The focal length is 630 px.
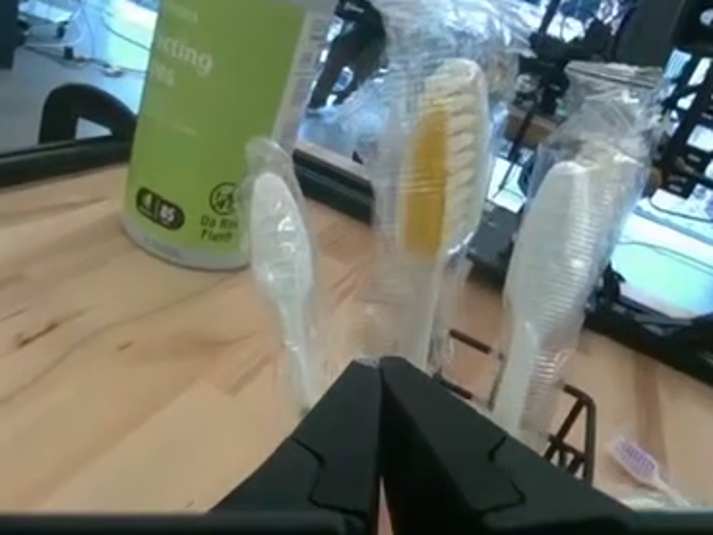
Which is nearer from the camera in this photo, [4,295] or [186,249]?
[4,295]

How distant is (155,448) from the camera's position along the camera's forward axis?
0.281 meters

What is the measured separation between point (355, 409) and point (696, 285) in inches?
146.61

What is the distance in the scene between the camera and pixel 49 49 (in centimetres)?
393.1

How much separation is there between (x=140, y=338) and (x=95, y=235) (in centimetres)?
11.8

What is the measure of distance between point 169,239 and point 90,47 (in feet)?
13.495

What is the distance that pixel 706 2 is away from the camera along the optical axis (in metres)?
0.221

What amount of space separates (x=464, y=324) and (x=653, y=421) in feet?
0.494

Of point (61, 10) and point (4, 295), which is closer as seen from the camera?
point (4, 295)

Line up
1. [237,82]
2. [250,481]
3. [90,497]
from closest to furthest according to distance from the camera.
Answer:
1. [250,481]
2. [90,497]
3. [237,82]

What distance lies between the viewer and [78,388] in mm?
296

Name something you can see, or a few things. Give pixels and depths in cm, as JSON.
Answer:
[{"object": "toothbrush", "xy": [279, 258], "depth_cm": 13.8}]

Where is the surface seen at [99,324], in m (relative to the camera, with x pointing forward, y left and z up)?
(0.346, 0.145, -0.032)

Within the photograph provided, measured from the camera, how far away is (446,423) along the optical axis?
7.9 centimetres

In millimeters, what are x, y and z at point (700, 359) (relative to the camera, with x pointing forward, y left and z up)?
(553, -296, -80)

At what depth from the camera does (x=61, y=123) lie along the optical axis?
0.569 metres

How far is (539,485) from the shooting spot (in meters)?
0.064

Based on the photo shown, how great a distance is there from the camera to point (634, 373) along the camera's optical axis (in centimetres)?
52.3
